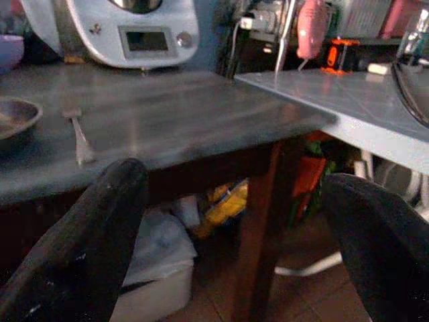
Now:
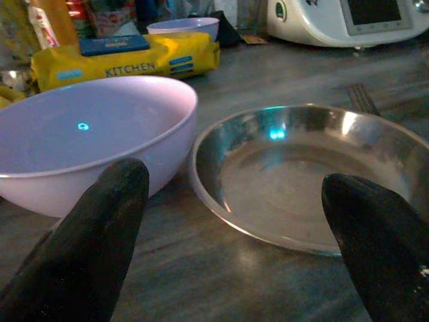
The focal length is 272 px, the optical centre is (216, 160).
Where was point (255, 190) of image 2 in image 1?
out of view
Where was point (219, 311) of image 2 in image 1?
out of view
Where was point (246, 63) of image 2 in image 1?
[35, 77]
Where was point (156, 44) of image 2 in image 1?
out of view
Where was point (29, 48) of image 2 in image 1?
out of view
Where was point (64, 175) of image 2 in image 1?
out of view
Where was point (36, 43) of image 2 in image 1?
out of view
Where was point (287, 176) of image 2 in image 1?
out of view
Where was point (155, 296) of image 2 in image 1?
out of view
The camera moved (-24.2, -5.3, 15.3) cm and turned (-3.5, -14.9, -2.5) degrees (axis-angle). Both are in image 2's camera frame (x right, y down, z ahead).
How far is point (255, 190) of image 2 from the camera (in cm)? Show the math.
Match in image 1: out of view, so can't triangulate
Depth by eye ≈ 17.8 cm
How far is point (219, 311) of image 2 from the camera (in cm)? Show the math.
Match in image 1: out of view, so can't triangulate
Depth by eye ≈ 11.5 cm
